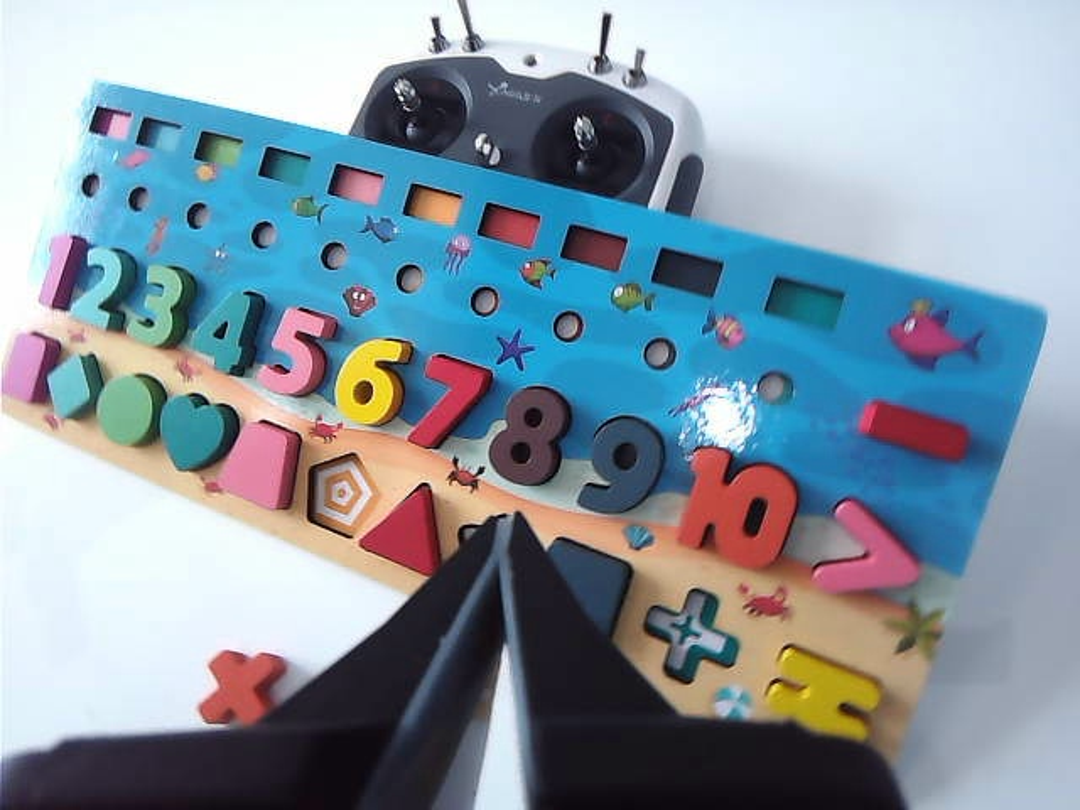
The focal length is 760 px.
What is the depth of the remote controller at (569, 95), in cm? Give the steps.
Physical span ≈ 14.1 cm
Edges: (415, 59), (701, 127)
Apparent span = √((701 − 415)² + (127 − 59)²) = 294 px
Distance from the camera = focal length × physical span ÷ apparent span = 760 × 14.1 ÷ 294 = 36.4 cm
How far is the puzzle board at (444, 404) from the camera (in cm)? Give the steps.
Physical span ≈ 42.1 cm
Edges: (43, 304), (974, 537)
Apparent span = √((974 − 43)² + (537 − 304)²) = 960 px
Distance from the camera = focal length × physical span ÷ apparent span = 760 × 42.1 ÷ 960 = 33.3 cm
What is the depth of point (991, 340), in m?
0.267
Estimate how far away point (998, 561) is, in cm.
30.1
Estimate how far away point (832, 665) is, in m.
0.272
